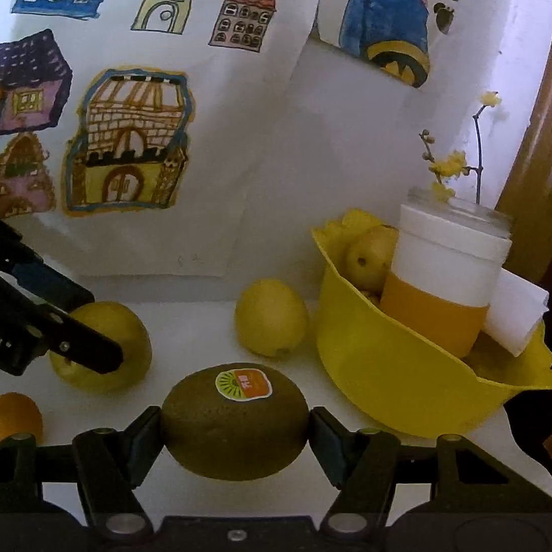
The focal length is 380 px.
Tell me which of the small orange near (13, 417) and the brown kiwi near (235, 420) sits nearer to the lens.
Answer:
The brown kiwi.
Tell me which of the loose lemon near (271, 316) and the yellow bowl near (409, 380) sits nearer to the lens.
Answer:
The yellow bowl.
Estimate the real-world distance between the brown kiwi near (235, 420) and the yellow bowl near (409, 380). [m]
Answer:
0.132 m.
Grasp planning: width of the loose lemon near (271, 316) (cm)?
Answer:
5.6 cm.
